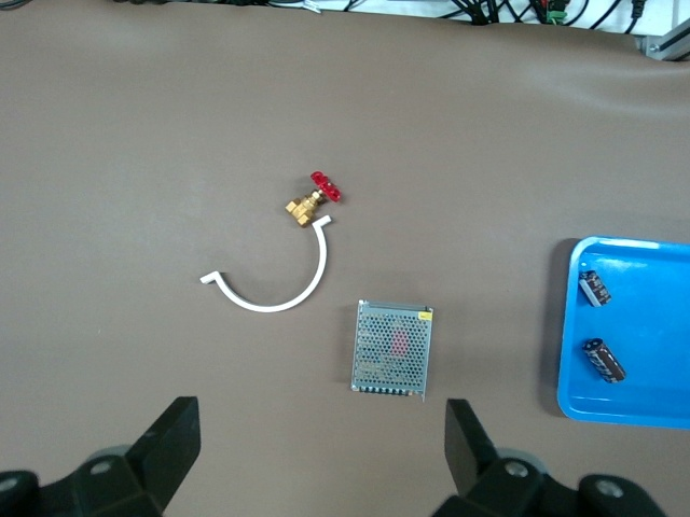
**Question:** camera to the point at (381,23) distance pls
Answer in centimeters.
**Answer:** 60.4cm

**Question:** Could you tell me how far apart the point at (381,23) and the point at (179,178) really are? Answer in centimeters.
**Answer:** 36.8cm

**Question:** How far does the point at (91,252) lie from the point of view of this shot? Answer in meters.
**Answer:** 0.590m

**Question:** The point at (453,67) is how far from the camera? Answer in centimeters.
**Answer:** 60.8cm

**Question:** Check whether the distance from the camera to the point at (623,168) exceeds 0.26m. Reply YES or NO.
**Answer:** YES

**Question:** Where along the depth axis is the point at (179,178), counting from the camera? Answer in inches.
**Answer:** 23.4in

